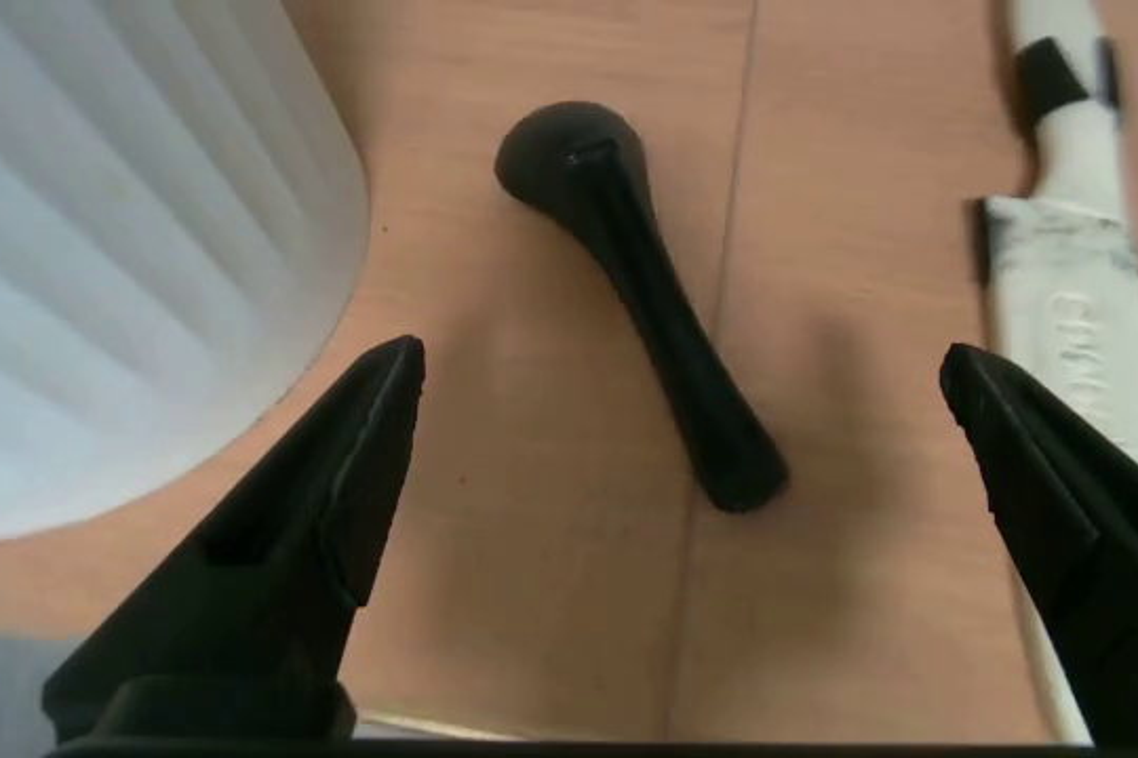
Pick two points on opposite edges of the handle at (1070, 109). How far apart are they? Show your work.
Real size ≈ 3.4 cm
Edges: (1030, 115), (1120, 104)
Size in pixels = √((1120 - 1030)² + (115 - 104)²) = 91 px
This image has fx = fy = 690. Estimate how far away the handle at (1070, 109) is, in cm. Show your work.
Distance from the camera = focal length · real size / size in pixels = 690 · 3.4 / 91 = 25.8 cm
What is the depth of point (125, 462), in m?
0.173
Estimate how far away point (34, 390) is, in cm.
14.2
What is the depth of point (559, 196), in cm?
22.2
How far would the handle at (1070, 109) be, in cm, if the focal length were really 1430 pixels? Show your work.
Distance from the camera = focal length · real size / size in pixels = 1430 · 3.4 / 91 = 53.4 cm
